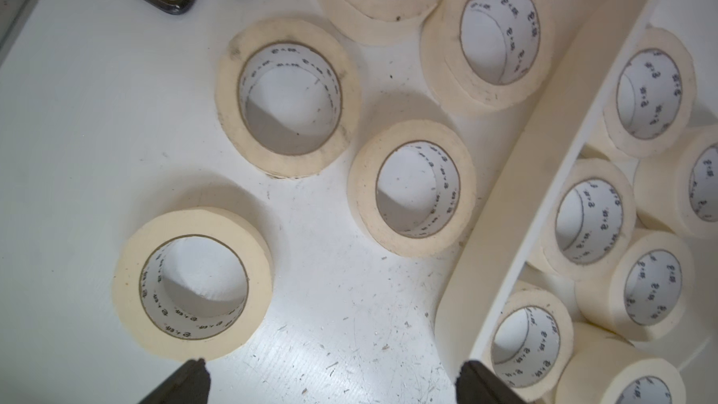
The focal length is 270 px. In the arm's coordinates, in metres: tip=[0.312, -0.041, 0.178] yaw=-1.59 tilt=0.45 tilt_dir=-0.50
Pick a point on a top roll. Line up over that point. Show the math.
Top roll: pixel (647, 111)
Spot straight below the gripper: (296, 265)
Gap right in the image ≈ 0.379 m
Gap up in the image ≈ 0.148 m
Image right, in the arm's axes = (cos(yaw), sin(yaw)) = (cos(-1.59), sin(-1.59)) = (-0.019, -1.000)
Image up, in the arm's axes = (-sin(yaw), cos(yaw)) = (1.000, -0.019)
Move = gap right × image right + gap up × image up = 0.379 × (-0.019, -1.000) + 0.148 × (1.000, -0.019) = (0.141, -0.382) m
New position = tip + move = (0.312, -0.041) + (0.141, -0.382) = (0.453, -0.423) m
Length of the move = √(0.141² + (-0.382)²) = 0.407 m
Already lined up (within 0.02 m)? 0.407 ≥ 0.02, so no
